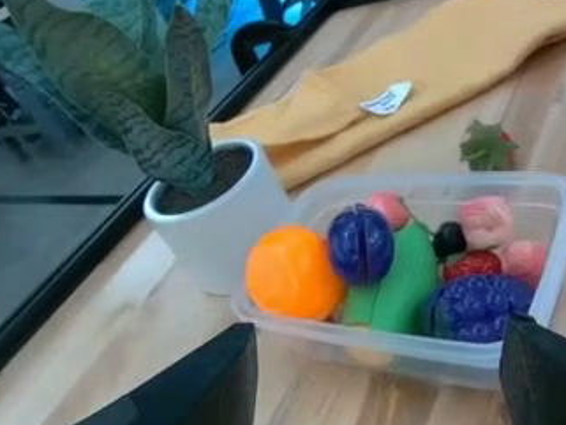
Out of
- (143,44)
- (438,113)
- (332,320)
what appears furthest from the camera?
(438,113)

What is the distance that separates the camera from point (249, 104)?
68.6cm

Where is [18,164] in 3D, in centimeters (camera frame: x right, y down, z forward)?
(-177.0, -31.4, 397.9)

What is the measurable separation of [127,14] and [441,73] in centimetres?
29.0

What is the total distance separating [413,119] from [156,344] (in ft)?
0.911

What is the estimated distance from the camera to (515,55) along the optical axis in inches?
18.81

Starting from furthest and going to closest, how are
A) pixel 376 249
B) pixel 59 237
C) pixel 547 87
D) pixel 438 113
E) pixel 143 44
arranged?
pixel 59 237 > pixel 438 113 > pixel 547 87 > pixel 143 44 > pixel 376 249

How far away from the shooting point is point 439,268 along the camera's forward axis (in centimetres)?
31.5

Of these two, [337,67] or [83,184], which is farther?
[83,184]

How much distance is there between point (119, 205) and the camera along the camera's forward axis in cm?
58.5

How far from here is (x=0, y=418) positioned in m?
0.425

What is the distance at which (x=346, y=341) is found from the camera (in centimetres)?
26.7

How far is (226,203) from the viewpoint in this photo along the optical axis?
0.378 meters

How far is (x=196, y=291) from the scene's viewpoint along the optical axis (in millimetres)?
441

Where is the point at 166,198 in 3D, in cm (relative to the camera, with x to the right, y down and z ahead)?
(-8.3, -1.0, 42.0)

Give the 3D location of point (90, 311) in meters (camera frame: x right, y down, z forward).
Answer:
(-0.161, 0.083, 0.487)

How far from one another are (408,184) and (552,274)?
0.380 ft

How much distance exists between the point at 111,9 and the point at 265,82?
0.349 m

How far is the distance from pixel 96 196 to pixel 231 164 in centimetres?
275.5

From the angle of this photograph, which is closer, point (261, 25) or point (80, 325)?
point (80, 325)

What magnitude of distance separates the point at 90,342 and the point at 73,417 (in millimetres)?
70

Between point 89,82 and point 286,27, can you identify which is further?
point 286,27

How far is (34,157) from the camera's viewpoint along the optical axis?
3.968 meters
